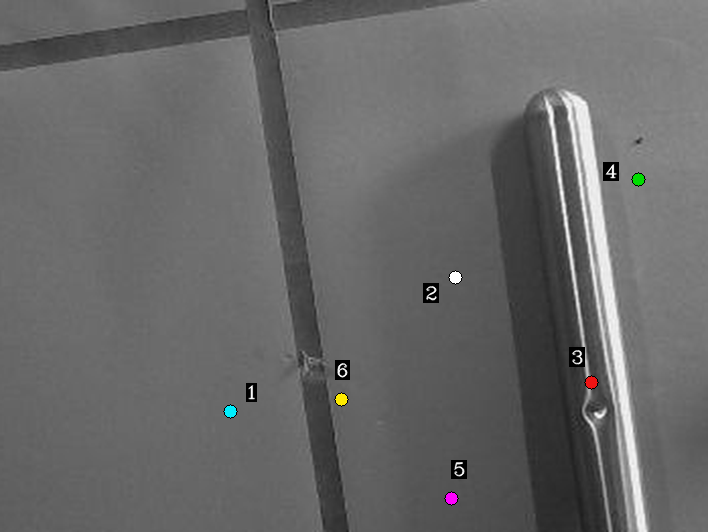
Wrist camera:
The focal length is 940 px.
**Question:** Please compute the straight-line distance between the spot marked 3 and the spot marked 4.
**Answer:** 80 mm.

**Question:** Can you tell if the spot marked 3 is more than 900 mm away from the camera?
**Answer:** No.

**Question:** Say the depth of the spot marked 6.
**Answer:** 364 mm.

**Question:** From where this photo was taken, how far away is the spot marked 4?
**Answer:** 367 mm.

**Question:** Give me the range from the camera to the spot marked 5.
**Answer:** 368 mm.

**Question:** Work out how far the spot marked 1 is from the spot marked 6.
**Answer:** 43 mm.

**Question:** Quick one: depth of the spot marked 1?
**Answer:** 361 mm.

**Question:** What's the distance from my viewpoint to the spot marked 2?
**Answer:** 364 mm.

